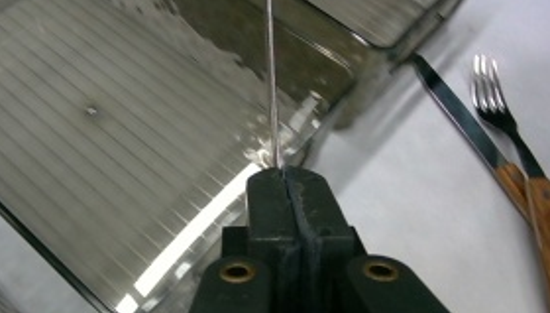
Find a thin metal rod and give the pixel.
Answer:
(270, 56)

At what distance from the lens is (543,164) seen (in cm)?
29.2

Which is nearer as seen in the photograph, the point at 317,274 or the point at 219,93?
the point at 317,274

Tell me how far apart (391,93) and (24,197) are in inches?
9.65

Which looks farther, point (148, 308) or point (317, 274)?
point (148, 308)

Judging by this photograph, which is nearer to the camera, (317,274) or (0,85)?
(317,274)

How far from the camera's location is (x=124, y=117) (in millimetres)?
267

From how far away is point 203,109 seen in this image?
0.278 metres

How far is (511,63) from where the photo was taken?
13.22 inches

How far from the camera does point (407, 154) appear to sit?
28.2cm

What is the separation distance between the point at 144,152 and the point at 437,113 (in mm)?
199

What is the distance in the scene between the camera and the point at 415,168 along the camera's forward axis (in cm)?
27.8

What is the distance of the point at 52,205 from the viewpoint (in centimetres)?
23.2

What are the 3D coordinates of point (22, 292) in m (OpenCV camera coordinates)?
(-0.130, 0.070, 0.208)

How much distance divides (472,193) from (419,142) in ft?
0.149

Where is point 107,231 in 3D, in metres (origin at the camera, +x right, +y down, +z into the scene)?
(-0.093, 0.041, 0.229)

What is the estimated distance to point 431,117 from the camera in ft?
0.986

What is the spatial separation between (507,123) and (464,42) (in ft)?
0.254
